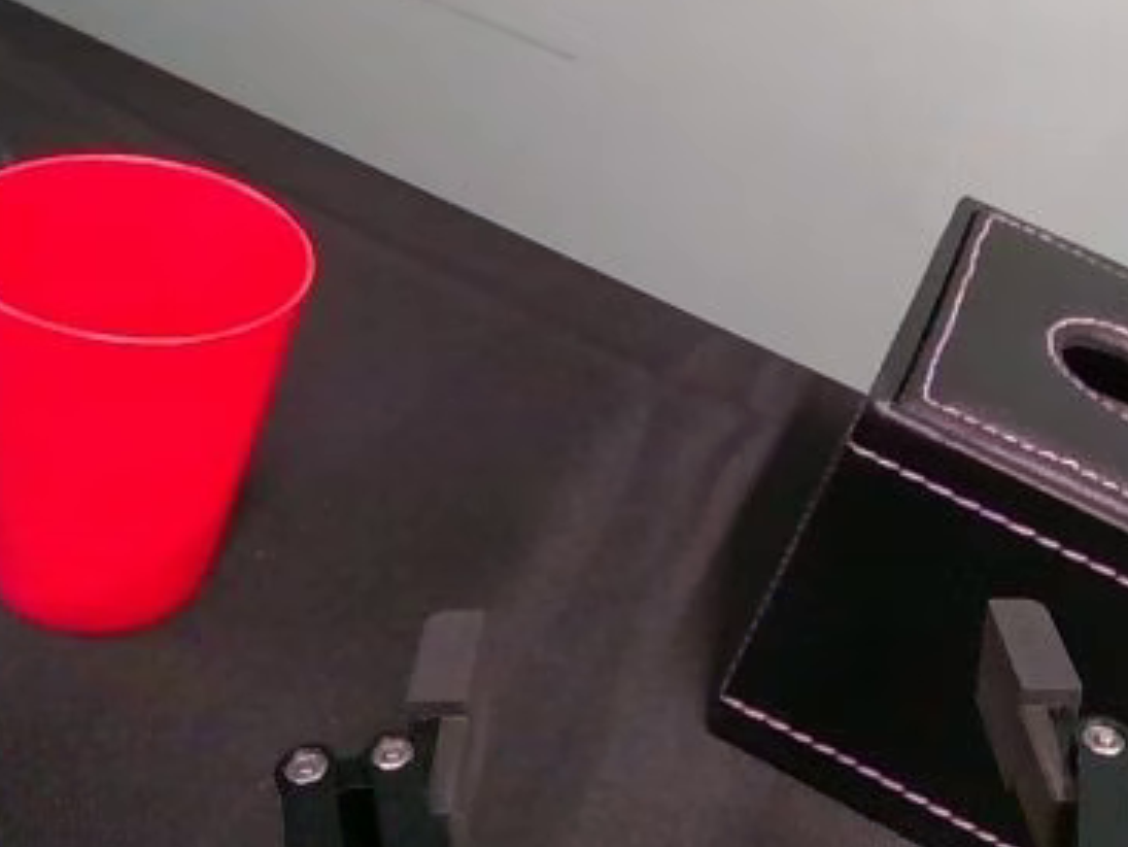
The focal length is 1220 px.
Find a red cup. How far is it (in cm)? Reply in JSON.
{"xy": [125, 387], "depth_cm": 20.3}
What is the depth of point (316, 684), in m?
0.254
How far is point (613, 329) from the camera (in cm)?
40.4
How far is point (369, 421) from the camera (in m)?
0.329
